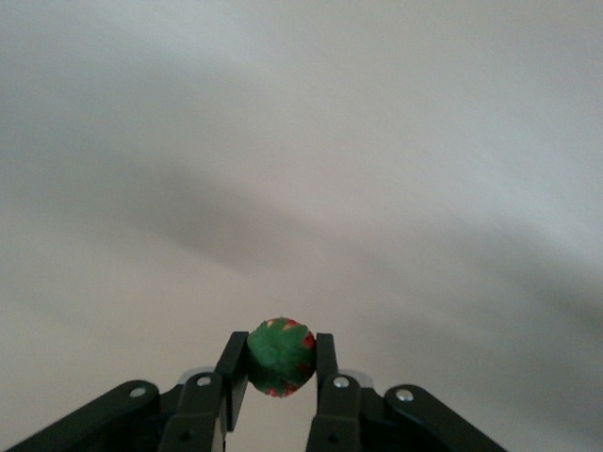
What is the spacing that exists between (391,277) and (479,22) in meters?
0.17

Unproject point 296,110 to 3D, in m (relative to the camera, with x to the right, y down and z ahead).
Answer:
(-0.005, -0.079, 0.240)

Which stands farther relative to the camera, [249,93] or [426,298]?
[426,298]

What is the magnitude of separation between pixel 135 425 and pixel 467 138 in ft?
0.77

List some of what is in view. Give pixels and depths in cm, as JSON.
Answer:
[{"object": "strawberry", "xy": [280, 358], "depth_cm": 14.0}]

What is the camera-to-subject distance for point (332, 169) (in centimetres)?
24.8

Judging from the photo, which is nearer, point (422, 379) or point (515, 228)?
point (515, 228)

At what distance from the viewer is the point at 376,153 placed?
243 mm

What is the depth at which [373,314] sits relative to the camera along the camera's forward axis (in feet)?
0.89

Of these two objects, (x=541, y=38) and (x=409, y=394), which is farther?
(x=541, y=38)

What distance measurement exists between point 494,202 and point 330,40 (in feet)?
0.50

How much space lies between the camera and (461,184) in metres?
0.24

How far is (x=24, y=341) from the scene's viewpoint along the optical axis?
29.9 cm

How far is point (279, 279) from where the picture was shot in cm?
27.0

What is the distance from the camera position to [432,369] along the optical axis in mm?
280

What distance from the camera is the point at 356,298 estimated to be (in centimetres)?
27.0

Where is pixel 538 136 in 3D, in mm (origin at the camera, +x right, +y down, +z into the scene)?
(151, -61, 234)

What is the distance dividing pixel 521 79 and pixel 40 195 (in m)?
0.34
